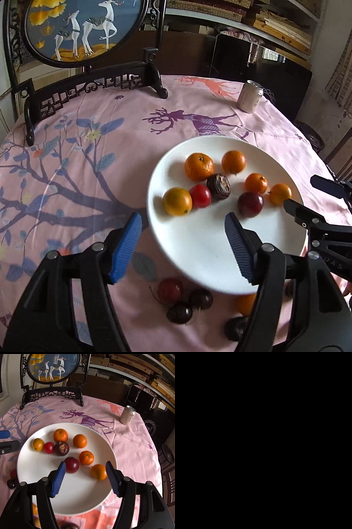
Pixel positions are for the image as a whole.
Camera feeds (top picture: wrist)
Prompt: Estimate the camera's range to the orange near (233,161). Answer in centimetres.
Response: About 25.2 centimetres.

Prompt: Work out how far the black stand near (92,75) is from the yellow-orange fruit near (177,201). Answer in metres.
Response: About 0.368 metres.

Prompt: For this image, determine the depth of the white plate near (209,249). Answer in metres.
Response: About 0.195 metres.

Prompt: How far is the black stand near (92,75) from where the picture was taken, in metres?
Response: About 0.320 metres.

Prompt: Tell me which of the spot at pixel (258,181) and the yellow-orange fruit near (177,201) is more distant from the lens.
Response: The spot at pixel (258,181).

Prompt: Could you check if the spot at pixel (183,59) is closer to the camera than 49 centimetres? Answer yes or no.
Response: No.

